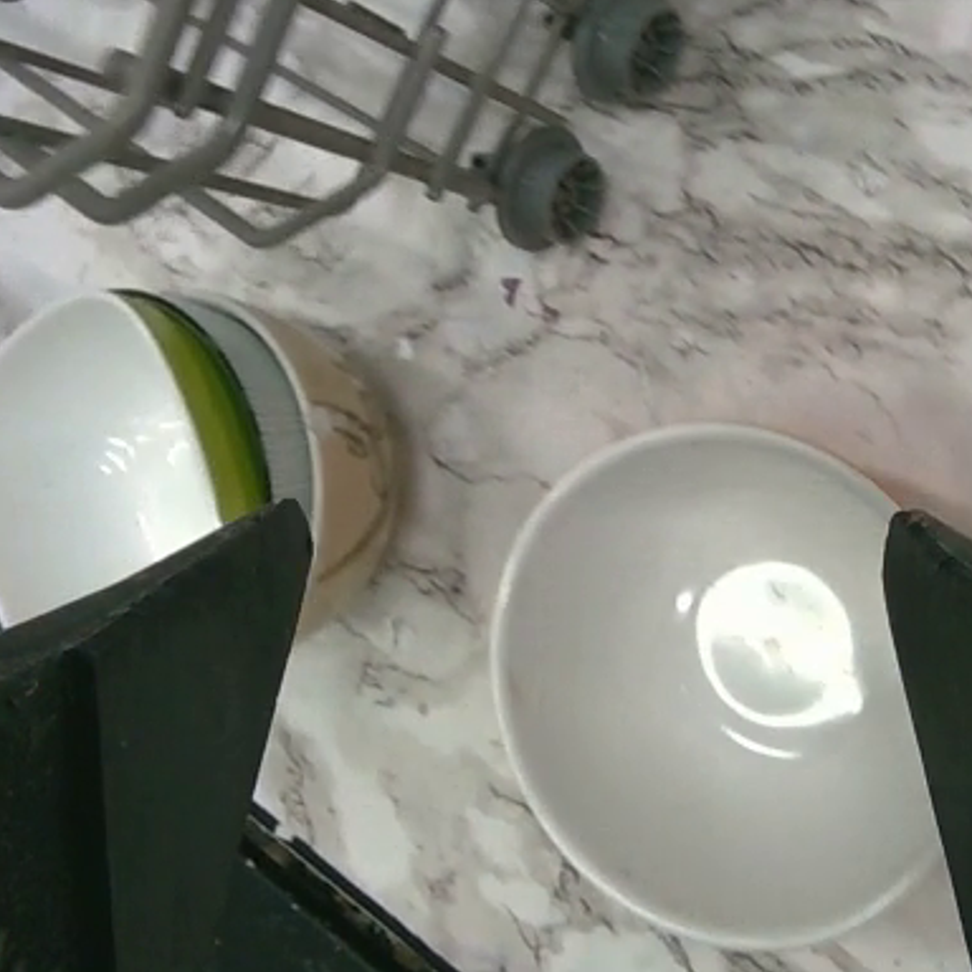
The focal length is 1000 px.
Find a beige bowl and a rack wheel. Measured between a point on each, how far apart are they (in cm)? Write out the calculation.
Beige bowl: at (353, 431), depth ≈ 28.4 cm
Rack wheel: at (550, 183), depth ≈ 27.3 cm
Gap in the image plane ≈ 8.9 cm
Depth gap = 28.4 − 27.3 = 1.1 cm
Distance = √(gap in the image plane² + depth gap²) = √(8.9² + 1.1²) = 9.0 cm
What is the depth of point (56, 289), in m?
0.419
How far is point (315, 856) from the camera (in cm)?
34.8
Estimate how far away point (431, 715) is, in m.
0.325
